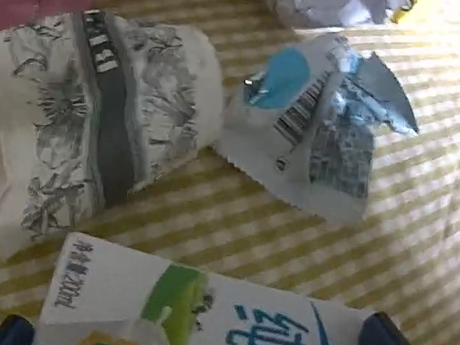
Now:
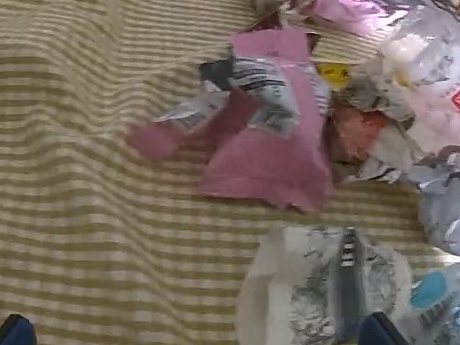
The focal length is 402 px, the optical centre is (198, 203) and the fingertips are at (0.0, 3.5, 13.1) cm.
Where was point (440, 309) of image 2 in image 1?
[310, 105]
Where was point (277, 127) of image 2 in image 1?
out of view
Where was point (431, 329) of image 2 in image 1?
[302, 139]
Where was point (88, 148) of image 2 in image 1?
out of view
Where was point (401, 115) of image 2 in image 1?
out of view
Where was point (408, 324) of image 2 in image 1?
[261, 138]
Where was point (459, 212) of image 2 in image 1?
out of view
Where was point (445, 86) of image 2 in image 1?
out of view
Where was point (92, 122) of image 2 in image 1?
out of view
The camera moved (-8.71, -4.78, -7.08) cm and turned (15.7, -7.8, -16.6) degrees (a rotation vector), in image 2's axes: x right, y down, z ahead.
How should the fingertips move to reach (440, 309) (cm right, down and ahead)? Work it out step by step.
Same point in image 1: (310, 105)
Lens distortion: too large to triangulate
Depth: about 21.1 cm
Right of the camera: about 15.1 cm
Down from the camera: about 6.6 cm
From the fingertips = (right, down, depth) - fingertips = (15.1, 6.6, 21.1) - (0.0, 3.5, 13.1) = (15.1, 3.1, 8.0) cm
Between the fingers? no
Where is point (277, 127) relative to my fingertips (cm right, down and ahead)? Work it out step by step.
Same point in image 1: out of view, so can't triangulate
Depth: about 21.6 cm
Right of the camera: about 4.4 cm
Down from the camera: about -4.2 cm
From the fingertips = (right, down, depth) - fingertips = (4.4, -4.2, 21.6) - (0.0, 3.5, 13.1) = (4.4, -7.7, 8.5) cm
Between the fingers? no
